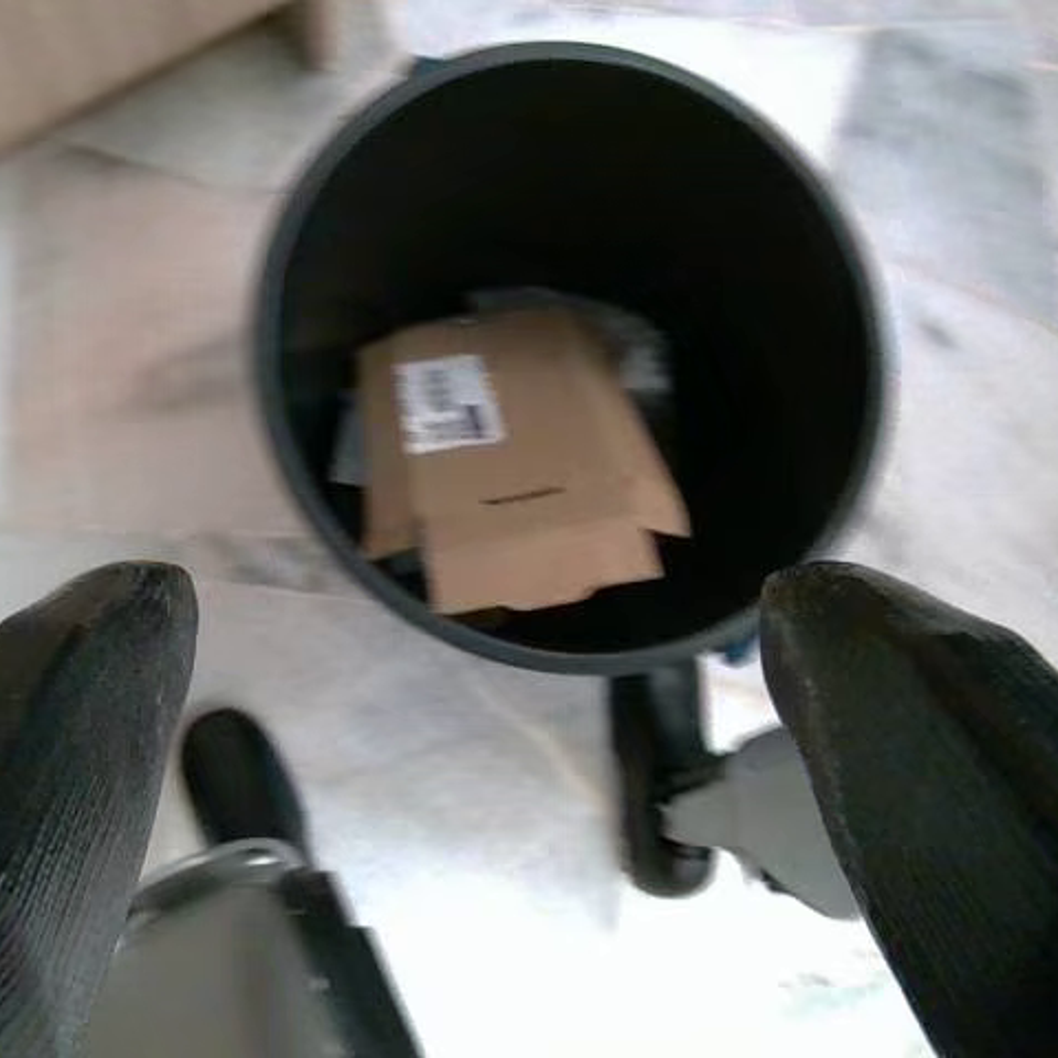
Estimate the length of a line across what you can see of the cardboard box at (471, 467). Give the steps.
Actual span ≈ 15.4 cm
Edges: (368, 483), (651, 440)
Span in pixels = sqrt((651 - 368)^2 + (483 - 440)^2) = 286 px
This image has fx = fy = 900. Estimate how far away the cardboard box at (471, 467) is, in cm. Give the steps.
Depth = focal length * actual span / span in pixels = 900 * 15.4 / 286 = 48.5 cm
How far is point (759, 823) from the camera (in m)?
0.47
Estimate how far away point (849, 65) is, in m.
0.76
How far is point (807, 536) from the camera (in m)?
0.42
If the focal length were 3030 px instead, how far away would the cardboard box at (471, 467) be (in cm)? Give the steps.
Depth = focal length * actual span / span in pixels = 3030 * 15.4 / 286 = 163.2 cm
